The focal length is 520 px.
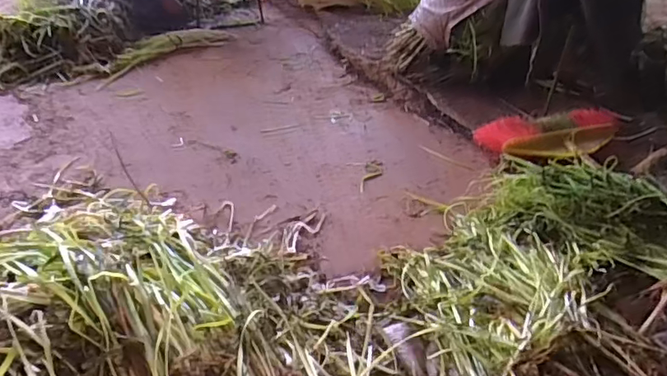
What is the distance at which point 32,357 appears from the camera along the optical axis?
67.7 cm

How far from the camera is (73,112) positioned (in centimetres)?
161.3

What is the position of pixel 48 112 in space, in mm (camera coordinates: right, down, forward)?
(-880, -233, 1609)

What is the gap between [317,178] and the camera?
53.22 inches

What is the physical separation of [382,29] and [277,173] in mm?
1056

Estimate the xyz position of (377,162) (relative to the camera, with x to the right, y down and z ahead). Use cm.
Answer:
(11.8, -6.7, 139.4)

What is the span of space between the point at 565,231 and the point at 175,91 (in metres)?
1.27

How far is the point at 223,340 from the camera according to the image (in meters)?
0.74

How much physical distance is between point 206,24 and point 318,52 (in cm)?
56.8

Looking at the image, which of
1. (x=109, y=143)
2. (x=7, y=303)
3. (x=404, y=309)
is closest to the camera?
(x=7, y=303)

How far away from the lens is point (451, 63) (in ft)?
5.32

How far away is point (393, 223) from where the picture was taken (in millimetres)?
1197

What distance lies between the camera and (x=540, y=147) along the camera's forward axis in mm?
1332

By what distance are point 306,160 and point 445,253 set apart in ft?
1.64

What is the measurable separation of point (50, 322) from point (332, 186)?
743 mm

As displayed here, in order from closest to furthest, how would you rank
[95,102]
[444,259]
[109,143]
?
[444,259] < [109,143] < [95,102]

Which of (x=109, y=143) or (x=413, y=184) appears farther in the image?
(x=109, y=143)

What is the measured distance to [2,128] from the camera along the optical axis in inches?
60.19

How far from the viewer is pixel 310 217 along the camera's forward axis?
120.5 cm

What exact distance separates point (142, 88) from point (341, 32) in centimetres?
82.7

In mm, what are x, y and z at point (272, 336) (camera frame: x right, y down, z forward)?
(-97, 237, 834)

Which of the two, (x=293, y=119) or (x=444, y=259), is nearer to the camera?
(x=444, y=259)

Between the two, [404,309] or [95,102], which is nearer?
[404,309]
